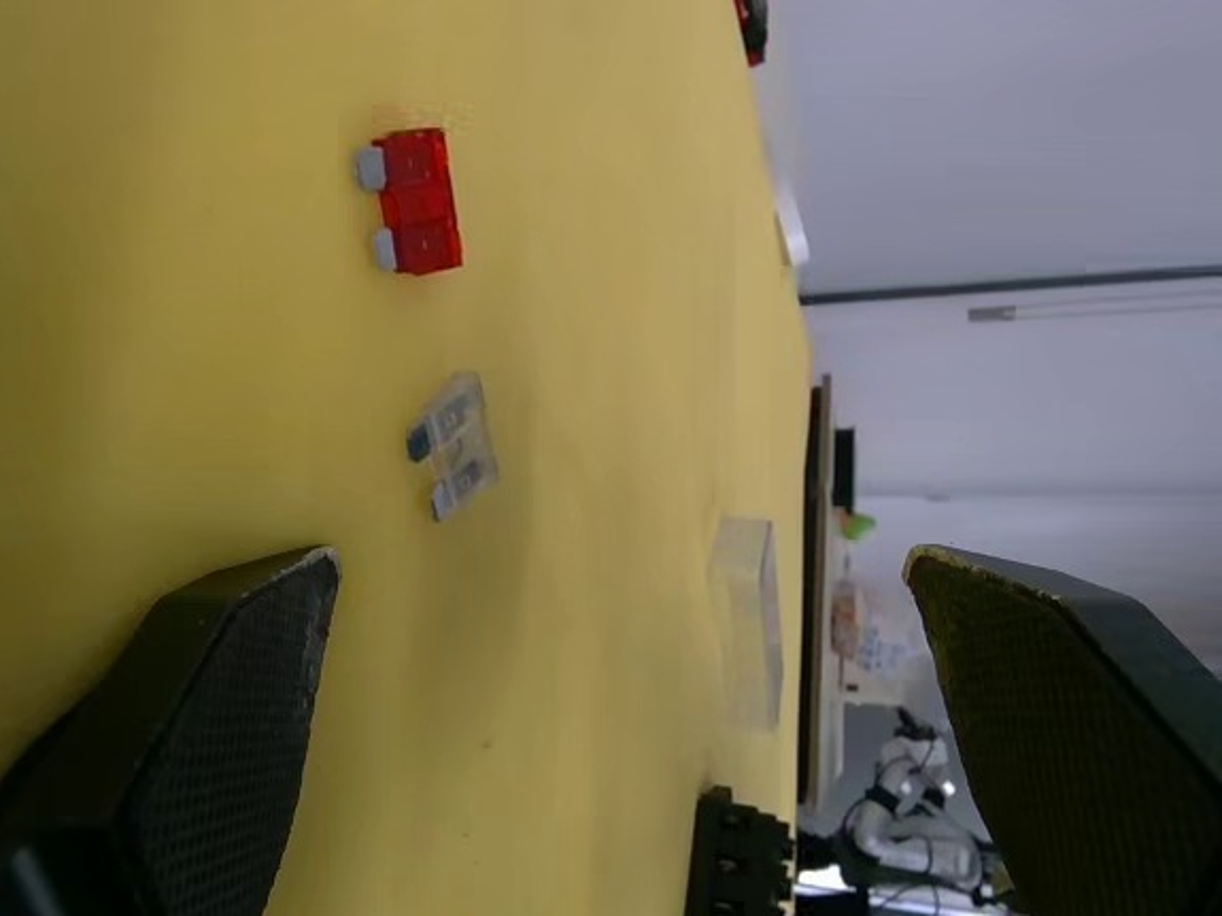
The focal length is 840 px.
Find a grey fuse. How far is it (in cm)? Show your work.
Location: (455, 449)
Opposite edges: (440, 391), (460, 504)
Size in pixels = √((460 - 440)² + (504 - 391)²) = 115 px
True size ≈ 1.8 cm
Distance = focal length · true size / size in pixels = 840 · 1.8 / 115 = 13.1 cm
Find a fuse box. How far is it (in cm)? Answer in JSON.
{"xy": [732, 912], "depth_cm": 29.8}
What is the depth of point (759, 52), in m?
0.431
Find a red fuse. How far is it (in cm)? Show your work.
Location: (415, 200)
Opposite edges: (398, 133), (418, 274)
Size in pixels = √((418 - 398)² + (274 - 133)²) = 142 px
True size ≈ 1.8 cm
Distance = focal length · true size / size in pixels = 840 · 1.8 / 142 = 10.6 cm
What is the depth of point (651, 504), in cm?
24.0
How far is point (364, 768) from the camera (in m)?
0.103
